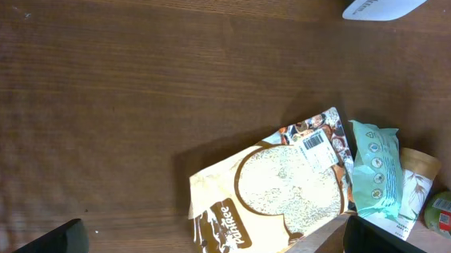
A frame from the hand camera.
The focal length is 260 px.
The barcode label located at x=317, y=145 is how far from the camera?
33.2 cm

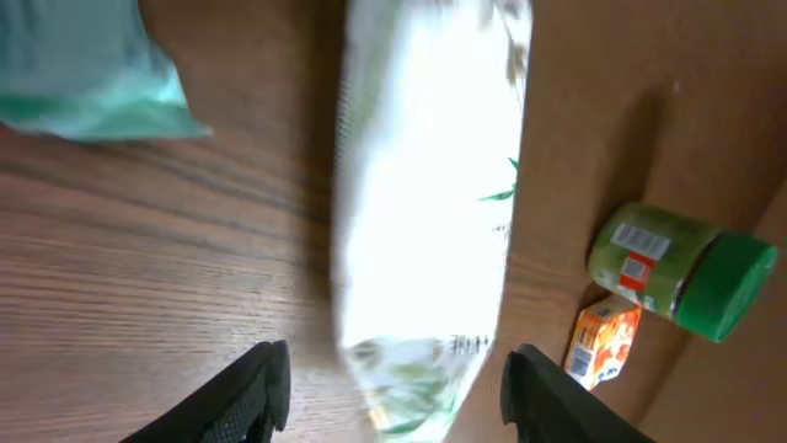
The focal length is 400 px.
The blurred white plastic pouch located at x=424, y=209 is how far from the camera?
14.4 cm

